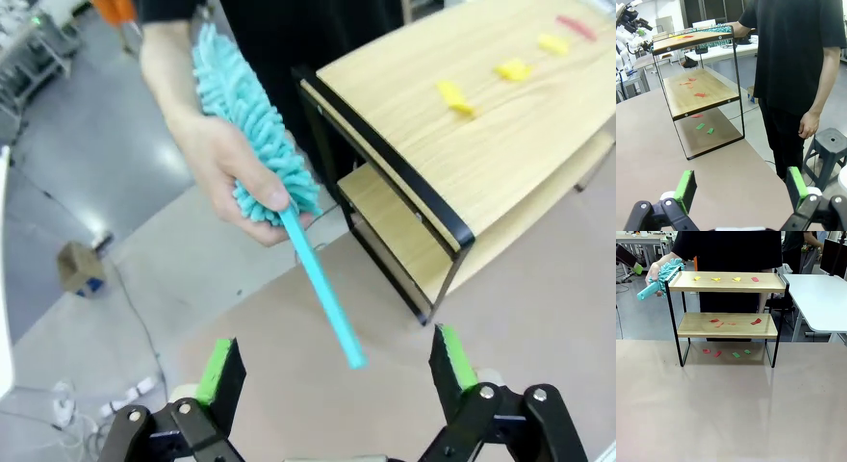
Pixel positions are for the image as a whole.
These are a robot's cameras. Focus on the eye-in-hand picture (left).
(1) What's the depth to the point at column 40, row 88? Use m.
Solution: 3.19 m
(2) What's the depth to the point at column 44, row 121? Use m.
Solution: 2.80 m
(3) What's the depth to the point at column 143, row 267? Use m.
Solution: 1.76 m
